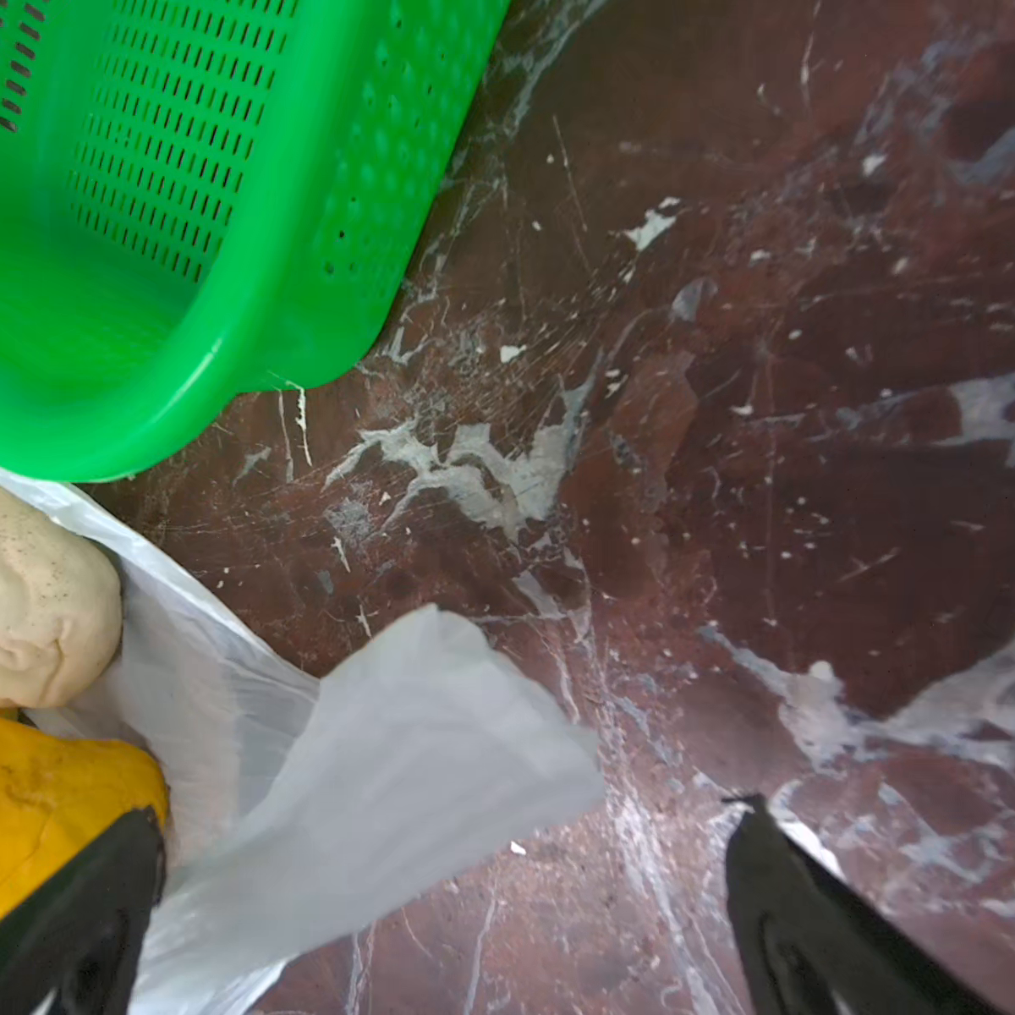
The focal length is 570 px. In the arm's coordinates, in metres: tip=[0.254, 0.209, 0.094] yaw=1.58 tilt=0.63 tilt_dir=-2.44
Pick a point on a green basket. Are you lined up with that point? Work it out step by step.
Green basket: at (91, 209)
Where the gripper would land if it went straight down: (558, 695)
Error right in the picture ≈ -0.206 m
Error up in the picture ≈ 0.175 m
Picture right, in the arm's axes = (cos(yaw), sin(yaw)) = (cos(1.58), sin(1.58)) = (-0.009, 1.000)
Picture up, in the arm's axes = (-sin(yaw), cos(yaw)) = (-1.000, -0.009)
Move = error right × picture right + error up × picture up = -0.206 × (-0.009, 1.000) + 0.175 × (-1.000, -0.009) = (-0.173, -0.208) m
Goal = tip + move = (0.254, 0.209) + (-0.173, -0.208) = (0.081, 0.001) m
Distance to move = √((-0.173)² + (-0.208)²) = 0.271 m
Lined up (within 0.02 m)? 0.271 ≥ 0.02, so no
